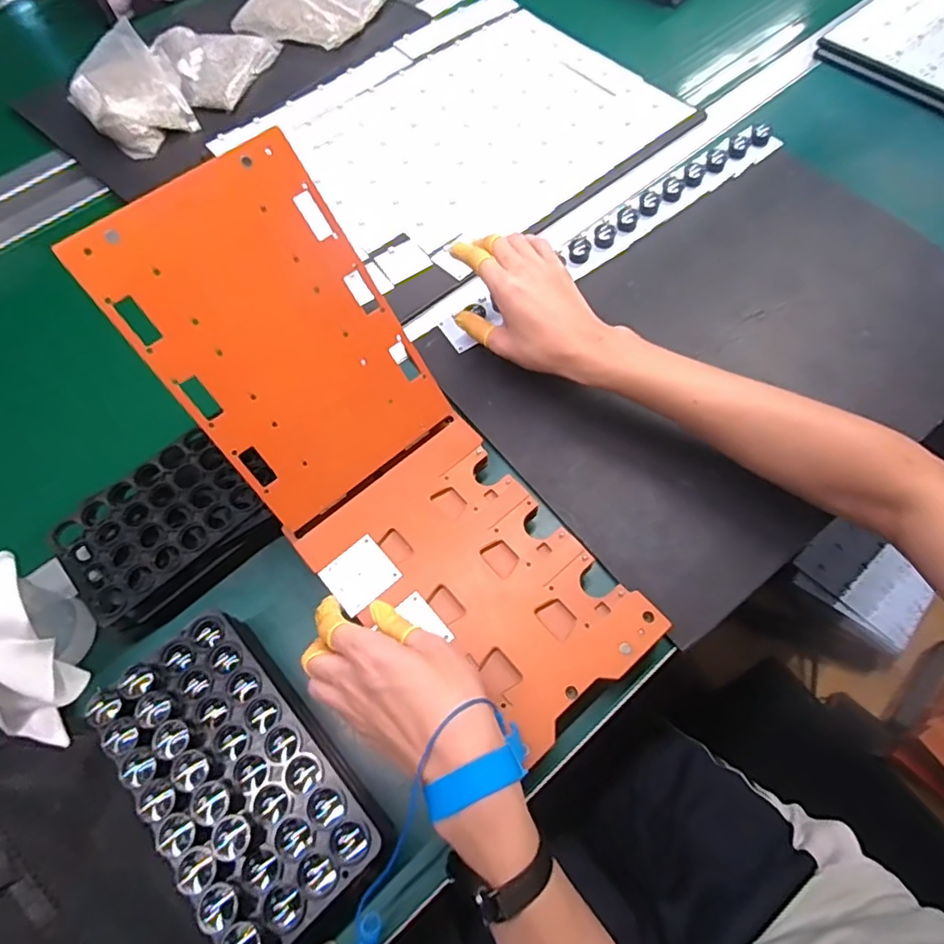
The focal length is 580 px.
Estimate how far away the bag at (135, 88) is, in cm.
71.1
